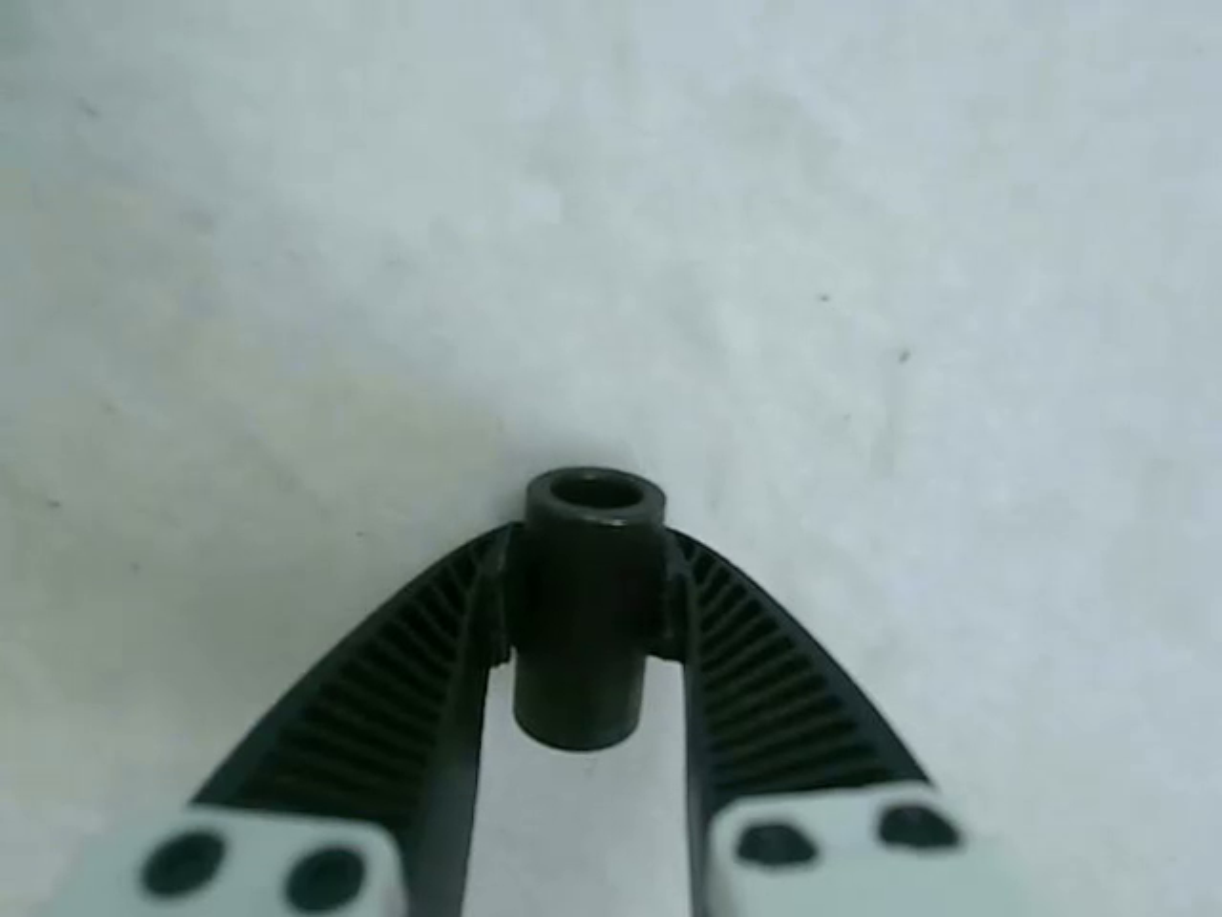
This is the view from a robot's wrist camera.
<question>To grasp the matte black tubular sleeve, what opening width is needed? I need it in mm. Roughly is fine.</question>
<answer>20 millimeters</answer>
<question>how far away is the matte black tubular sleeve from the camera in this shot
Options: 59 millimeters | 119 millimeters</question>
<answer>119 millimeters</answer>
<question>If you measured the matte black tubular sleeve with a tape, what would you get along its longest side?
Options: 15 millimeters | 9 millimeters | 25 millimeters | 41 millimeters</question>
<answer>41 millimeters</answer>
